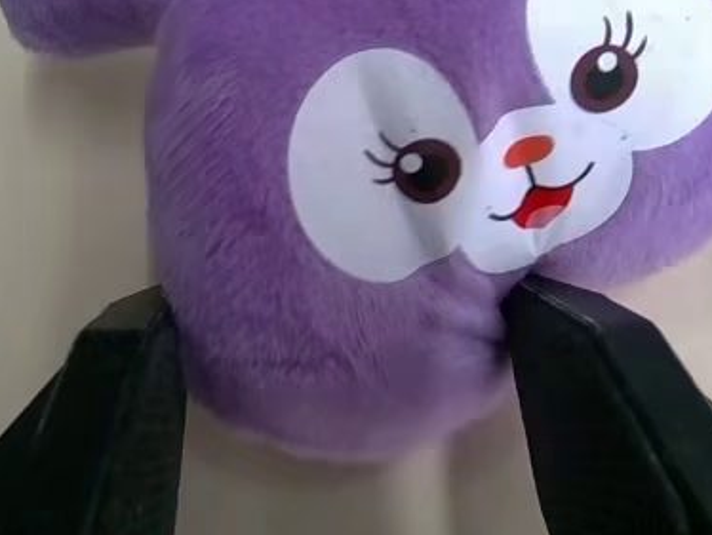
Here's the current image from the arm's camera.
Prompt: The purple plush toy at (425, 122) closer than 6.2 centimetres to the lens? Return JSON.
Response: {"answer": false}

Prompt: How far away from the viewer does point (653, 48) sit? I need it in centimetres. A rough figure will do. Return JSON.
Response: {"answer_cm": 9}

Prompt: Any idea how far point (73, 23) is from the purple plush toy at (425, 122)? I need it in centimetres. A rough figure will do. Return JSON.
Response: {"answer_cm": 5}

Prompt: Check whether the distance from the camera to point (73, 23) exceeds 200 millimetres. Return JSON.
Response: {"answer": false}

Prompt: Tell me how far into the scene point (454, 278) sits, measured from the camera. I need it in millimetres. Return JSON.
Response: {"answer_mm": 94}

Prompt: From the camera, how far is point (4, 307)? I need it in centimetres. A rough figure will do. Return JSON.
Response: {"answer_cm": 12}

